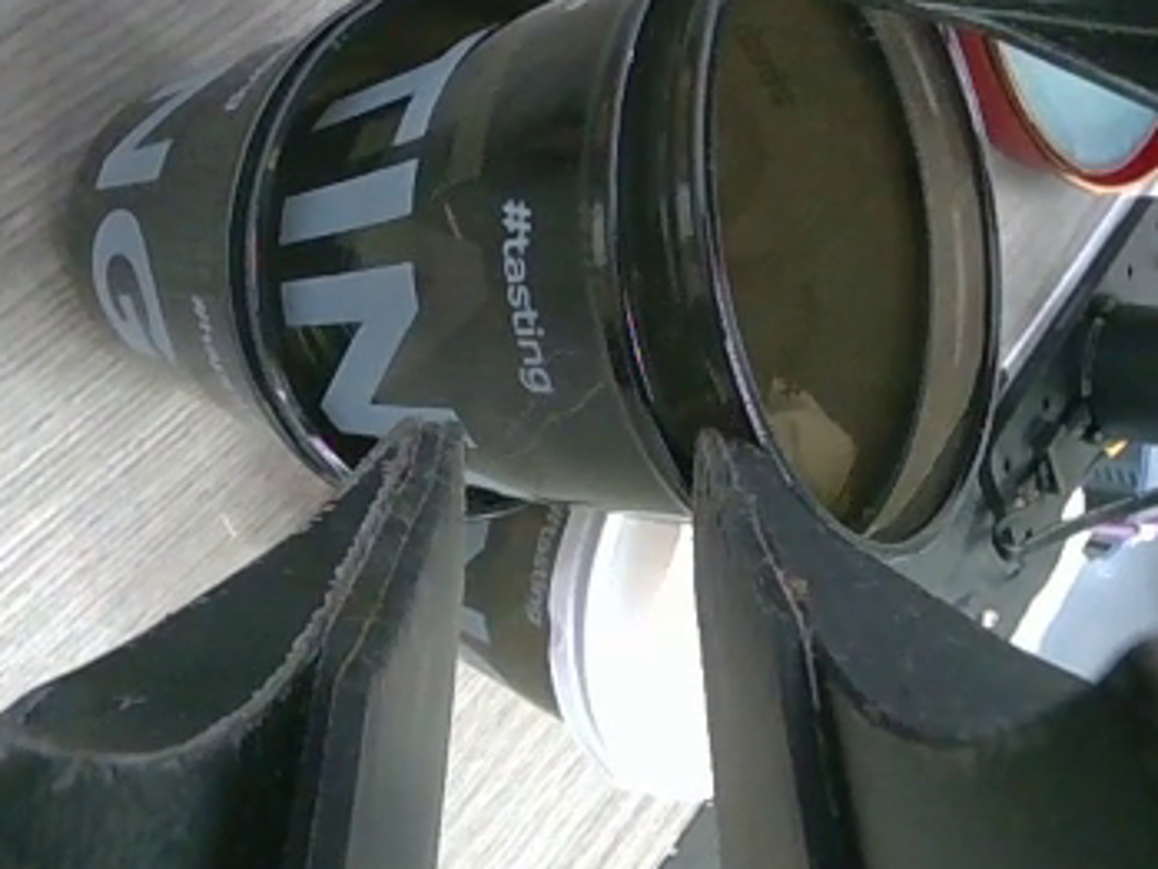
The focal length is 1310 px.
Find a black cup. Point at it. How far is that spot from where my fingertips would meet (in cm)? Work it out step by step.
Where the fingertips would meet: at (574, 442), depth ≈ 14.9 cm
Black cup: at (661, 207), depth ≈ 14.2 cm
Forward = object depth - fingertip depth = 14.2 - 14.9 = -0.7 cm
Right of the fingertips ≈ 1.0 cm
Down from the fingertips ≈ -2.6 cm
Straight-line distance = √(forward² + right² + down²) = √((-0.7)² + 1.0² + (-2.6)²) = 2.9 cm
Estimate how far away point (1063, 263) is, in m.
0.59
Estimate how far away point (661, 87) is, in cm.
14.5
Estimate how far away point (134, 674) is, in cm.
7.6
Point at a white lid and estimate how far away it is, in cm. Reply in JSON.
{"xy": [625, 655], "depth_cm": 24.2}
